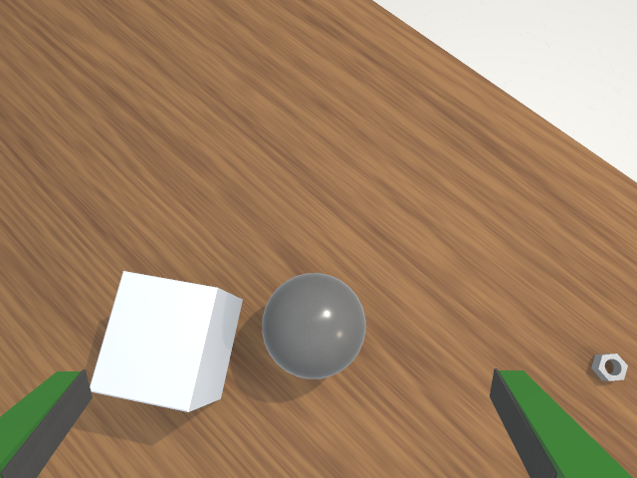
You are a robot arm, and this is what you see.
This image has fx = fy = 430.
<question>As seen in the photo, which lies farther from the camera: the ball @ 314,326 or the nut @ 616,363?</question>
<answer>The nut.</answer>
<question>So how far away from us is the box @ 166,343 in this picture?</question>
<answer>239 millimeters.</answer>
<question>What's the additional depth of the spot at 605,59 compared with the spot at 446,209?</question>
<answer>839 millimeters.</answer>
<question>I need the actual distance from the box @ 166,343 to the spot at 605,59, not the on-screen one.</question>
<answer>1362 millimeters.</answer>
<question>From where this photo was taken, how far away is the spot at 548,207?</question>
<answer>311 millimeters.</answer>
<question>Length of the straight line joining the ball @ 314,326 and the nut @ 616,363?</question>
<answer>202 millimeters.</answer>
<question>Estimate the camera's range to the spot at 443,252.</question>
<answer>307 millimeters.</answer>
<question>Tell me the distance from the viewpoint to the spot at 493,329.</question>
<answer>292 millimeters.</answer>
